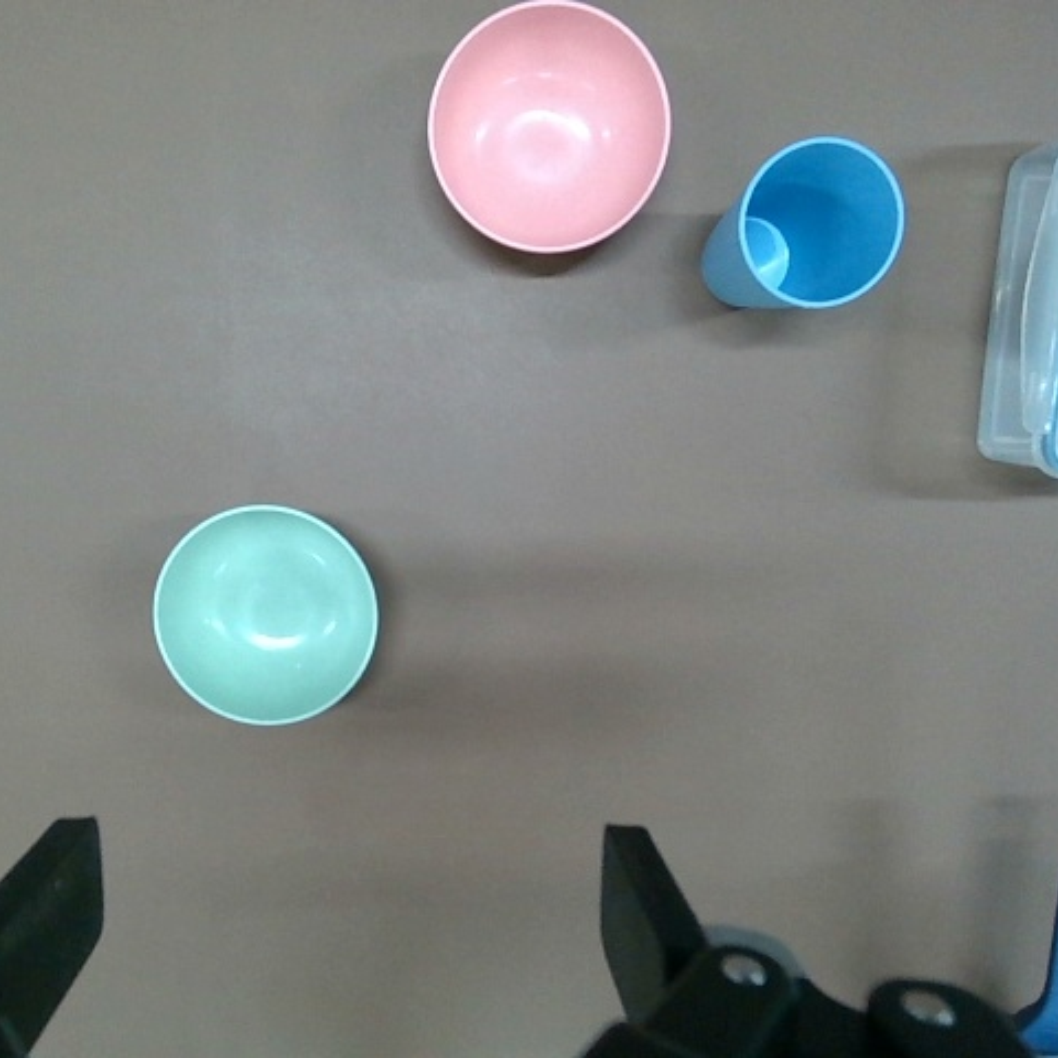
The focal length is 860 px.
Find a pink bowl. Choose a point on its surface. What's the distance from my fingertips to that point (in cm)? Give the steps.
Where the fingertips would meet: pixel (359, 843), depth ≈ 16.4 cm
Pink bowl: pixel (549, 104), depth ≈ 50.8 cm
Ahead = object depth - fingertip depth = 50.8 - 16.4 = 34.4 cm
Right of the fingertips ≈ 9.1 cm
Down from the fingertips ≈ -31.6 cm
Straight-line distance = sqrt(ahead^2 + right^2 + down^2) = sqrt(34.4^2 + 9.1^2 + (-31.6)^2) = 47.6 cm
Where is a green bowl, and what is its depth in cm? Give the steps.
Location: (265, 596)
Opposite edges: (155, 614), (378, 614)
Span in the image = 378 - 155 = 223 px
Actual span ≈ 13.5 cm
Distance from the camera = focal length * actual span / span in the image = 860 * 13.5 / 223 = 52.1 cm
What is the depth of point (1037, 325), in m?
0.494
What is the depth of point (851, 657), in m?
0.563
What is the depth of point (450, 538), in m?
0.559
